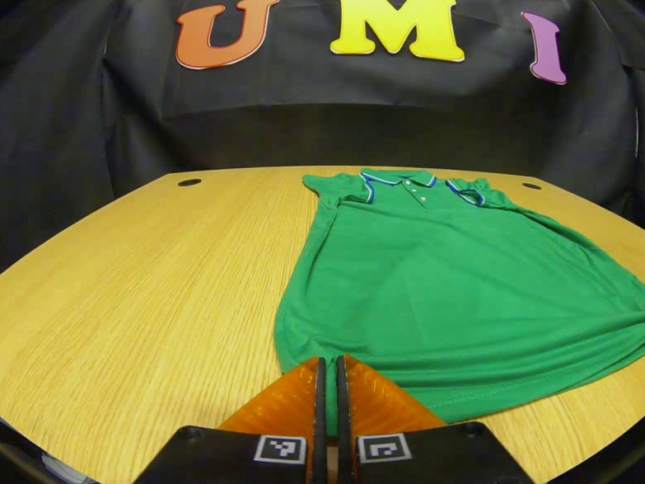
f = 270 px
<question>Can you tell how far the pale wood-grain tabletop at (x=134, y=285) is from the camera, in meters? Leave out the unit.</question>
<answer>0.195</answer>
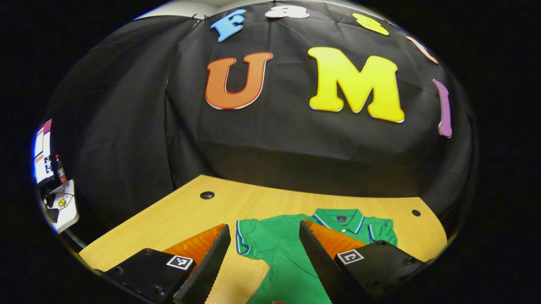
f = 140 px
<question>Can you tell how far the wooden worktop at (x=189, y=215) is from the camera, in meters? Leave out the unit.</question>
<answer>0.311</answer>
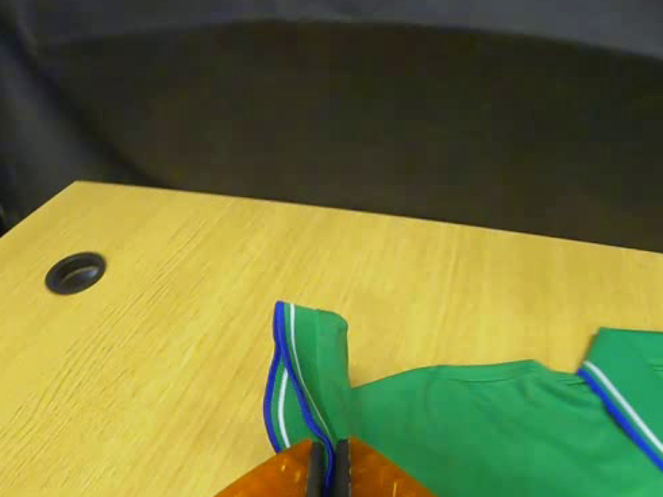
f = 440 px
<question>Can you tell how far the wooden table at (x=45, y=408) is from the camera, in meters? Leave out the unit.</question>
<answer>0.218</answer>
